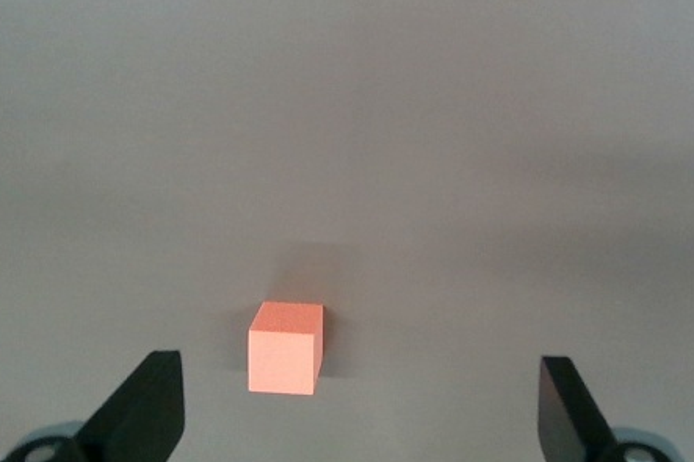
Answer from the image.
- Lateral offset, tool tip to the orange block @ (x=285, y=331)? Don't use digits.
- Left: ten centimetres
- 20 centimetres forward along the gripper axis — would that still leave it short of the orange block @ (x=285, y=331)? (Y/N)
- Y
